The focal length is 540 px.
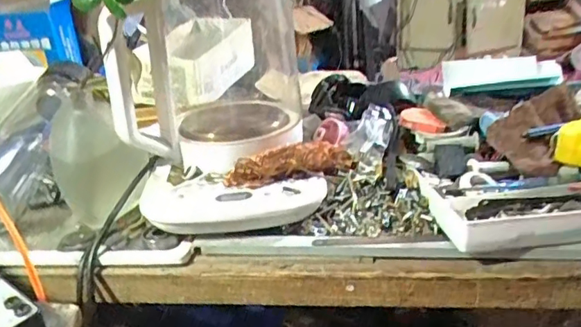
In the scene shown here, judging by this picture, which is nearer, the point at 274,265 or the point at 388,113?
the point at 274,265

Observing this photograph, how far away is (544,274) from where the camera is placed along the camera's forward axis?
40.6cm

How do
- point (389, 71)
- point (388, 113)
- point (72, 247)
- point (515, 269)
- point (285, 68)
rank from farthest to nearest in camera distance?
point (389, 71) > point (285, 68) > point (388, 113) > point (72, 247) > point (515, 269)

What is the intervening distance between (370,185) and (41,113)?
39.2cm

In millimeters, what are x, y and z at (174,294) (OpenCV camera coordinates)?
(-99, 112, 463)

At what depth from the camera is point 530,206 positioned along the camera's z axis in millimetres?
431

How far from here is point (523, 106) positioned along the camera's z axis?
50.3cm

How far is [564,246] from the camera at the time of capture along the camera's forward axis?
0.416 meters

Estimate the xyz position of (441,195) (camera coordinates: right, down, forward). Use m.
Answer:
(0.126, 0.027, 0.450)

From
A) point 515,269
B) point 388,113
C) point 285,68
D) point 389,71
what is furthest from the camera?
point 389,71

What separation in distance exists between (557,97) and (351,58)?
1.626 meters

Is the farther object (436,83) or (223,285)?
(436,83)

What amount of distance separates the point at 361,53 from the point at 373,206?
1.825 meters

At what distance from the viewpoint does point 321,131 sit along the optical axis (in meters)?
0.553

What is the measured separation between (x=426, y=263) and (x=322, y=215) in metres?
0.100

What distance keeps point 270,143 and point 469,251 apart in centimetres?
20.6

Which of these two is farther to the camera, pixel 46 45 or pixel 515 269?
pixel 46 45

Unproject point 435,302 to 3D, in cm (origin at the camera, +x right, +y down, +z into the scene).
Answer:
(11.4, 10.9, 42.5)

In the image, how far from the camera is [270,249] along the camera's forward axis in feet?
1.483

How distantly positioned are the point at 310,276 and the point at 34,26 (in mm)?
703

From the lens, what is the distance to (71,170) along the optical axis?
0.486 m

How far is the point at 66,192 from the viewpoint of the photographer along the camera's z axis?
1.660ft

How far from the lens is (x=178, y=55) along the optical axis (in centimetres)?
60.5
